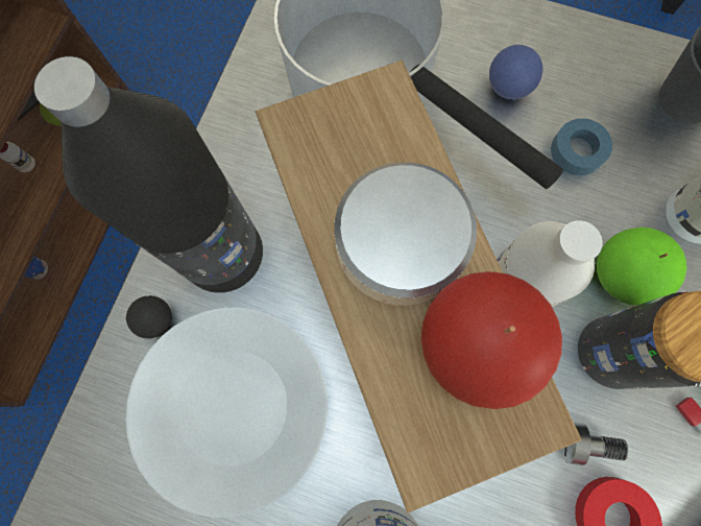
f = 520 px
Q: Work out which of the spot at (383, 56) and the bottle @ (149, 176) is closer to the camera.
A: Should be the bottle @ (149, 176).
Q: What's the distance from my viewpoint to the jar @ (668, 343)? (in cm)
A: I'd estimate 38 cm.
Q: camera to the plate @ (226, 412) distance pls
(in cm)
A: Maybe 51 cm.
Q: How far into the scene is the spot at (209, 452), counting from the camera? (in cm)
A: I'd estimate 51 cm.
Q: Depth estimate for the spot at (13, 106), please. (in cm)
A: Roughly 109 cm from the viewpoint.
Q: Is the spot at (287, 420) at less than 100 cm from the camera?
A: Yes
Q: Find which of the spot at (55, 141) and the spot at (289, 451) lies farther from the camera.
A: That would be the spot at (55, 141).
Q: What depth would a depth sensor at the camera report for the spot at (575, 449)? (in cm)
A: The spot at (575, 449) sits about 47 cm away.
